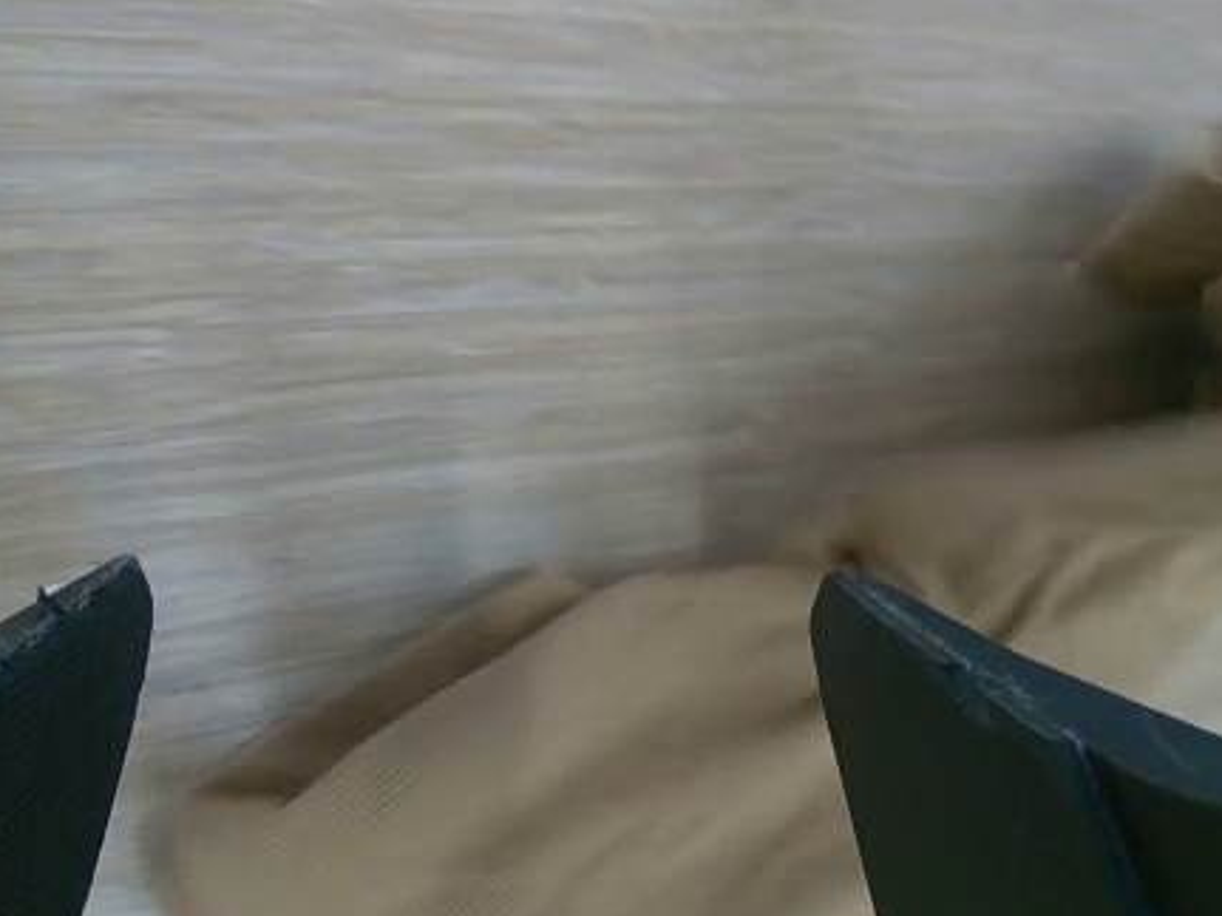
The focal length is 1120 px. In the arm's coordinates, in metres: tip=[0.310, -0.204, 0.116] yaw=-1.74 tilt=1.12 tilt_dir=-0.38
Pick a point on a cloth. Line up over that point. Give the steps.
Cloth: pixel (534, 886)
Spot straight below the gripper: (313, 625)
Error right in the picture: about 0.048 m
Error up in the picture: about -0.056 m
Picture right, in the arm's axes = (cos(yaw), sin(yaw)) = (cos(-1.74), sin(-1.74)) = (-0.168, -0.986)
Picture up, in the arm's axes = (-sin(yaw), cos(yaw)) = (0.986, -0.168)
Move = error right * picture right + error up * picture up = 0.048 * (-0.168, -0.986) + (-0.056) * (0.986, -0.168) = (-0.063, -0.038) m
Goal = tip + move = (0.310, -0.204) + (-0.063, -0.038) = (0.247, -0.242) m
Distance to move = sqrt((-0.063)^2 + (-0.038)^2) = 0.074 m
Lined up before moving (within 0.02 m)? 0.074 >= 0.02, so no
